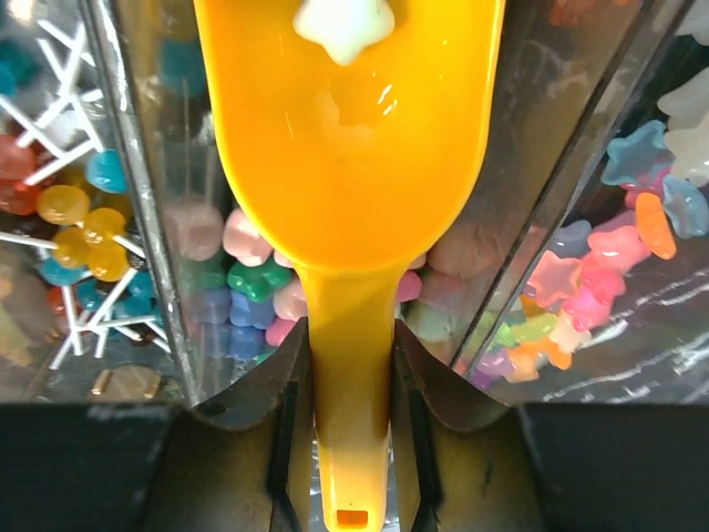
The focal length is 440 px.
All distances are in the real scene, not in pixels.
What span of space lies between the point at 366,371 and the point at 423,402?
32 mm

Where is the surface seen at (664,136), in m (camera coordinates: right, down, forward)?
(0.090, -0.039, 0.126)

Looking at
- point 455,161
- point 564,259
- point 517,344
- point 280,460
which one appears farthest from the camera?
point 517,344

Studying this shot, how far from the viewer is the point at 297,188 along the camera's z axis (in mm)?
96

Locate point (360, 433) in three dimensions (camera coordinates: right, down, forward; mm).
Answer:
(0, 44, 117)

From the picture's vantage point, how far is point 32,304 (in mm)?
173

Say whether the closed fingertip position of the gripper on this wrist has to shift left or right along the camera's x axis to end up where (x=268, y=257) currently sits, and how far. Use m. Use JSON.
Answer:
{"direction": "left", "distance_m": 0.032}

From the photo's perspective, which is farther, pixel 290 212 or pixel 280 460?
pixel 290 212

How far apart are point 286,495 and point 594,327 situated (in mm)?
183

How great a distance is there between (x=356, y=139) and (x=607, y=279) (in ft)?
0.400

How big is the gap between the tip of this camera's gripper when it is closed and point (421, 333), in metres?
0.044

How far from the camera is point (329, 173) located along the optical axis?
9.7 centimetres

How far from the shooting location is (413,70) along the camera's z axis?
9.3cm

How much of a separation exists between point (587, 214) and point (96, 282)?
0.616 ft

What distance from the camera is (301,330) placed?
0.128 metres

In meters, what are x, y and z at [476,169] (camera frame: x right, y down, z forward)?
(0.026, -0.023, 0.096)

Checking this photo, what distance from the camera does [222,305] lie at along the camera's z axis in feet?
0.553

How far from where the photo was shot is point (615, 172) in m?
0.135

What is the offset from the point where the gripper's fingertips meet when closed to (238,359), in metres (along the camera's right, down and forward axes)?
(-0.051, 0.020, 0.041)

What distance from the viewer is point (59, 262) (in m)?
0.160

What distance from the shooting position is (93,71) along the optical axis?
11.8 cm

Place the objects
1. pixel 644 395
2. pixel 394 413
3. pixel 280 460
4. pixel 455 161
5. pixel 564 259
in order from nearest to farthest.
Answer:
pixel 280 460 → pixel 455 161 → pixel 394 413 → pixel 564 259 → pixel 644 395

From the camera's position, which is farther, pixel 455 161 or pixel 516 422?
pixel 455 161

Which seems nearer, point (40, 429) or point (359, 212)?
point (40, 429)

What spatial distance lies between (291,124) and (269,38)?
1.7 centimetres

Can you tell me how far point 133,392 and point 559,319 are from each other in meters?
0.182

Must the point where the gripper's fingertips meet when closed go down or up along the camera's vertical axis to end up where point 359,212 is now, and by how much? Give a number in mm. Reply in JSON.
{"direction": "up", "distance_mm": 33}
